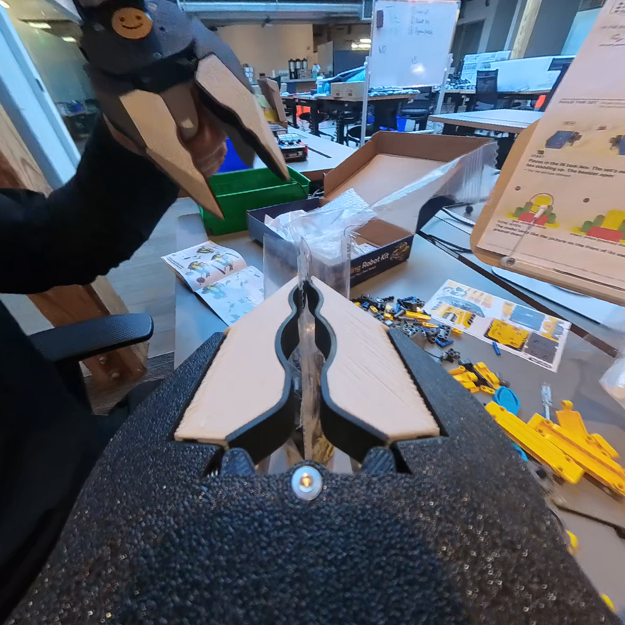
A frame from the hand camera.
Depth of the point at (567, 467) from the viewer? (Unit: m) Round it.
Approximately 0.27 m.
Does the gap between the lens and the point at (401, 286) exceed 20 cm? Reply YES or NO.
YES.
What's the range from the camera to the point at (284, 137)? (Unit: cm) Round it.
Approximately 104 cm.
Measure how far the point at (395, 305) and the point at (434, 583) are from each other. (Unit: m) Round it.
Approximately 0.47 m.
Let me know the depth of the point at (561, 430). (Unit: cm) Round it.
Approximately 30 cm.
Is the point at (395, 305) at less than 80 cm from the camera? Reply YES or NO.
YES.
